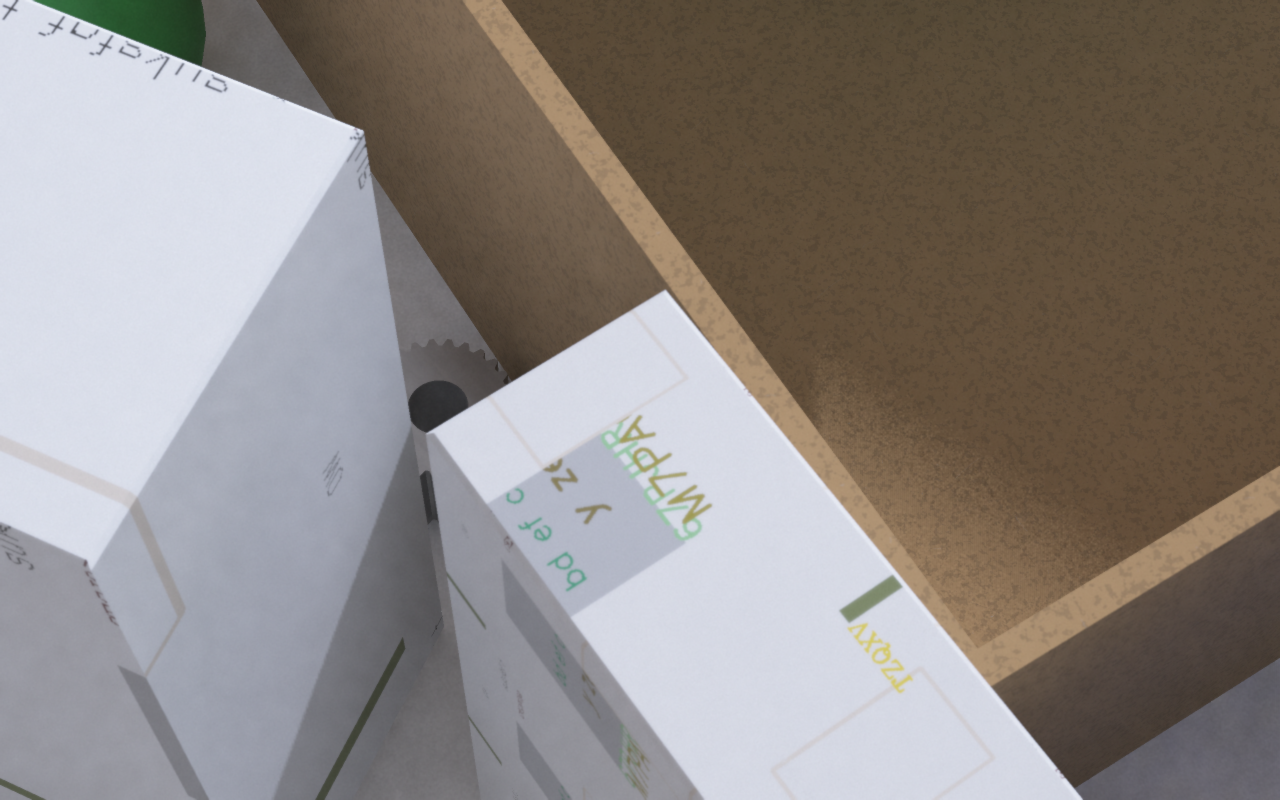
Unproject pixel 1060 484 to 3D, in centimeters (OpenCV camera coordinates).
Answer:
(8.7, 1.8, 45.0)

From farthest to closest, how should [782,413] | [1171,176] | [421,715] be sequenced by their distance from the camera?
[1171,176]
[421,715]
[782,413]

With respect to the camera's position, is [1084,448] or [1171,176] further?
[1171,176]

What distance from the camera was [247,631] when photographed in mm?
316

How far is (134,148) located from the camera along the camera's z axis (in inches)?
10.98

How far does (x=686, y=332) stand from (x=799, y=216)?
20.3 centimetres

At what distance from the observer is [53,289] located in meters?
0.269

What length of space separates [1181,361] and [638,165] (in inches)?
4.95

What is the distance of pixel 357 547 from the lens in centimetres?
35.4

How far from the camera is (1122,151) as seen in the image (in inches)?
19.24

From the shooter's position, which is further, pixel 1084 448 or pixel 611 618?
pixel 1084 448

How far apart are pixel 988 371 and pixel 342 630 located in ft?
0.538

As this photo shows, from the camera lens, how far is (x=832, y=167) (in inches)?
19.10

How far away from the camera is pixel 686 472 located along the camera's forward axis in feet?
0.891

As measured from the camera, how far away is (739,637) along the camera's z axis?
0.261m

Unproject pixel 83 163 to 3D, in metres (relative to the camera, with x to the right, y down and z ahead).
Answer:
(-0.071, -0.030, 0.278)

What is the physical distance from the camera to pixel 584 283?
375 millimetres

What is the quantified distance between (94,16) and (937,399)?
0.190 metres

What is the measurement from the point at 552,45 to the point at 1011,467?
0.475 ft

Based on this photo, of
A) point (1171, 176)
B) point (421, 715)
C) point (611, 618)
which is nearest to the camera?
point (611, 618)

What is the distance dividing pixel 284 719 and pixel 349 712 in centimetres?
3.8

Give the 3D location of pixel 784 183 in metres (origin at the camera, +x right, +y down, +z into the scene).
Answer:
(0.032, -0.048, 0.483)
